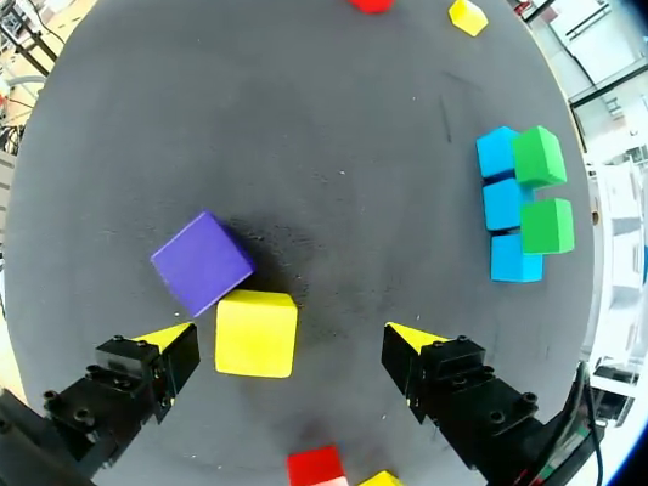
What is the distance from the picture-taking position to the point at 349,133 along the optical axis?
0.13 metres

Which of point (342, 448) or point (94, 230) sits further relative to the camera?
point (342, 448)

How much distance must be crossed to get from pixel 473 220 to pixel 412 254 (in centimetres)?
5.2

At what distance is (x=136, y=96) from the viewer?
105mm

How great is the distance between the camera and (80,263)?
95mm

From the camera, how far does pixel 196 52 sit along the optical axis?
0.11 meters

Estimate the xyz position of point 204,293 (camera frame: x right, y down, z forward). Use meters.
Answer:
(-0.041, 0.018, 0.082)

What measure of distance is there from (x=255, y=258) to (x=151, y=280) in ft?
0.18

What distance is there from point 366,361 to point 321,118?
0.13 meters

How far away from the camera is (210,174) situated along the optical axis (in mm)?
113

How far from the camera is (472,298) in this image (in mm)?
139

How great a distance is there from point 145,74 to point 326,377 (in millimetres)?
209

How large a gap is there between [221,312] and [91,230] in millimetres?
97

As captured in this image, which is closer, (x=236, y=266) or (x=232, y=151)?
(x=236, y=266)

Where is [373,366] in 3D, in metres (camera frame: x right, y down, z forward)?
(0.027, 0.065, 0.124)

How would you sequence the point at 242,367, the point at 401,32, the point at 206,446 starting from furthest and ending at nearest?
the point at 401,32
the point at 206,446
the point at 242,367

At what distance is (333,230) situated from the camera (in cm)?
12.3

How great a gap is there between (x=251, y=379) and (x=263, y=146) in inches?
4.61

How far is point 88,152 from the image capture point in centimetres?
9.7

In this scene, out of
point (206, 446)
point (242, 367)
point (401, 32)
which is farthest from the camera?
point (401, 32)

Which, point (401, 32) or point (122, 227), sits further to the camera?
point (401, 32)

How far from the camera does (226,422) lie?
107 mm

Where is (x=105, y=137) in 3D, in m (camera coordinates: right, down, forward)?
(-0.127, -0.062, 0.100)
